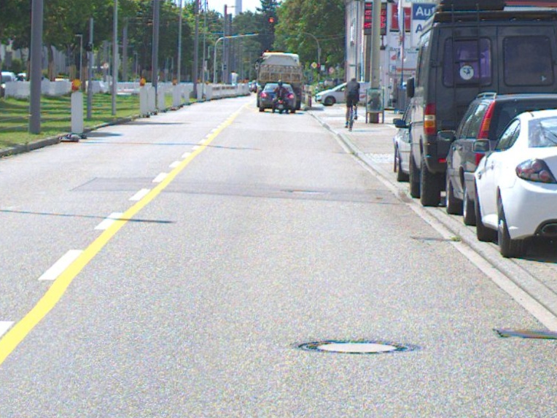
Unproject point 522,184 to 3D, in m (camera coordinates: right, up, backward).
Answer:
(2.16, 0.22, -22.05)

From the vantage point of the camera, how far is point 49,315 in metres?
16.0

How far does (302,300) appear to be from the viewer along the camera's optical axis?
57.7 ft

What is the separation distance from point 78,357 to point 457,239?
11.9m

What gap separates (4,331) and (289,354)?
202 centimetres

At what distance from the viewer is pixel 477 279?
19.8m

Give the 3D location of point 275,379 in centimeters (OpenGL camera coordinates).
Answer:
(-1, -88, -1300)

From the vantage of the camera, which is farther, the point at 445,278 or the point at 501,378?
the point at 445,278

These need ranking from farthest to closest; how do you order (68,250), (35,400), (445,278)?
(68,250)
(445,278)
(35,400)

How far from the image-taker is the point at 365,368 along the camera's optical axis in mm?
13591

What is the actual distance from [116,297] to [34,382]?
459cm

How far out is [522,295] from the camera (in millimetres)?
18598

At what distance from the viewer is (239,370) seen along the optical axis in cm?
1338

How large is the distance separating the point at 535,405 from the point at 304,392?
116 centimetres

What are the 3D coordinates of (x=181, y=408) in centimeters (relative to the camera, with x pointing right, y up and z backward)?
(-46, -95, -1194)

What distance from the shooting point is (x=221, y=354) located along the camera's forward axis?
1417cm

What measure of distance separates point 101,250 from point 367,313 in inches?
203

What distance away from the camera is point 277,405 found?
39.4 feet

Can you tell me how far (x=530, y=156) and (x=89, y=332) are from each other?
773 cm

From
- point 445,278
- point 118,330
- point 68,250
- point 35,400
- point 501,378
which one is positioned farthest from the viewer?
point 68,250

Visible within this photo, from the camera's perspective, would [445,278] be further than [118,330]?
Yes

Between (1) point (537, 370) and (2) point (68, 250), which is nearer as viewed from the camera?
(1) point (537, 370)

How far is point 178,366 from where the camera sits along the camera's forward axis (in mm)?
13619
